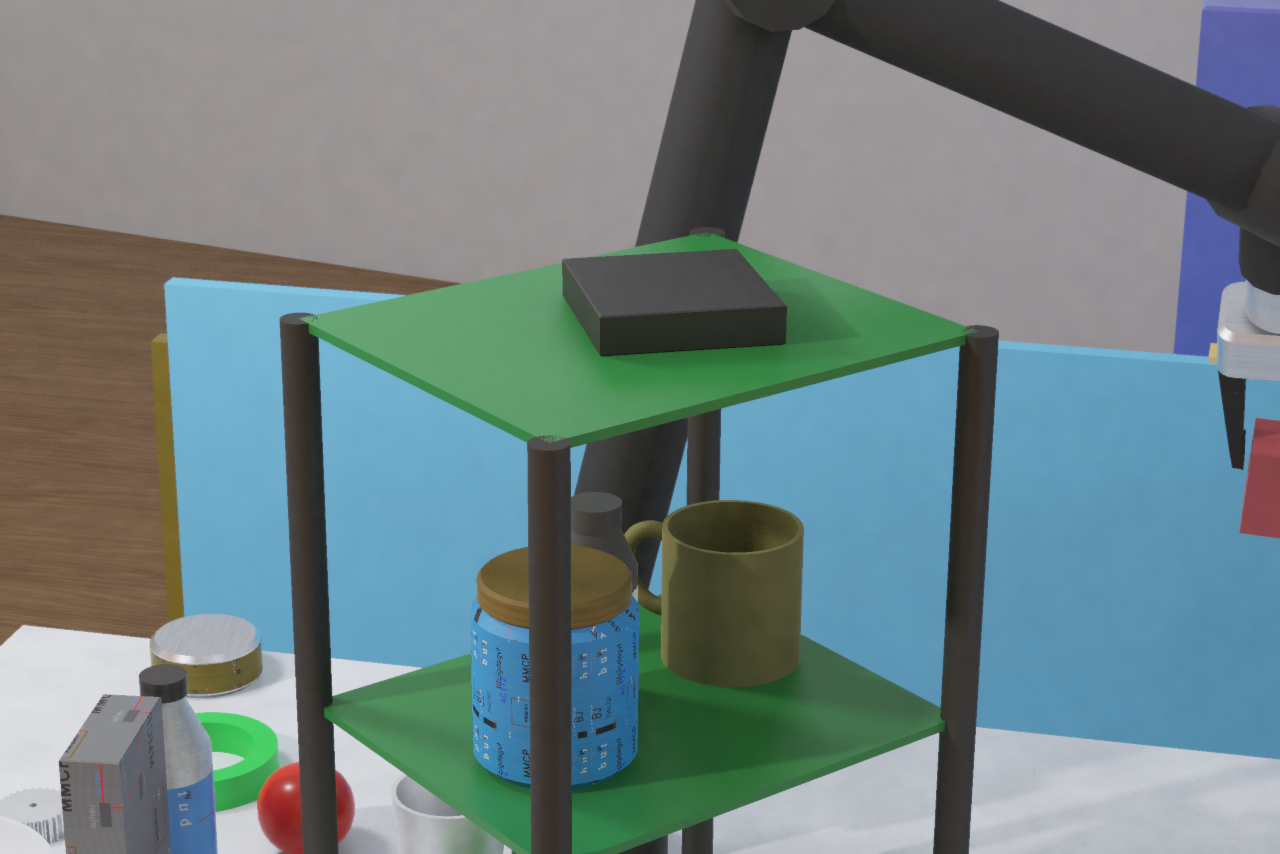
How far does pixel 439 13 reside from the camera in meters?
5.137

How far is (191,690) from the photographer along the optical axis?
1.973 metres

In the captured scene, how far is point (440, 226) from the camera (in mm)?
5294

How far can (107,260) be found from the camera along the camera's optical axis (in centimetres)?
544.9

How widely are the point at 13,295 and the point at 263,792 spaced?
3654 mm

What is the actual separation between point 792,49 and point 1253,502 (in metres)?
3.104

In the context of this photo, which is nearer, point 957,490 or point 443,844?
point 957,490

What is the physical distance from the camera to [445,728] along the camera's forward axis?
1432mm

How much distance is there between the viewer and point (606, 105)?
16.554 feet

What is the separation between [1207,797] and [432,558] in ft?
2.693

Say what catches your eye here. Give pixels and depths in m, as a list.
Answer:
- gear (36, 811): 1.776 m
- mug (727, 593): 1.462 m

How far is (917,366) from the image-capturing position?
222.6cm

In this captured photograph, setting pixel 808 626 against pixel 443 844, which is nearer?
pixel 443 844

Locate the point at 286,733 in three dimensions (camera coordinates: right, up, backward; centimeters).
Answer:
(-26.1, -22.7, -192.6)

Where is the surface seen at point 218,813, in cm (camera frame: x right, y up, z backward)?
(-29.3, -26.9, -181.2)

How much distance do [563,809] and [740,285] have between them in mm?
293

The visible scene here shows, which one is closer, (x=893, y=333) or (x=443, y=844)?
(x=893, y=333)

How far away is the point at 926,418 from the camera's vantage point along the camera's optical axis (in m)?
2.240
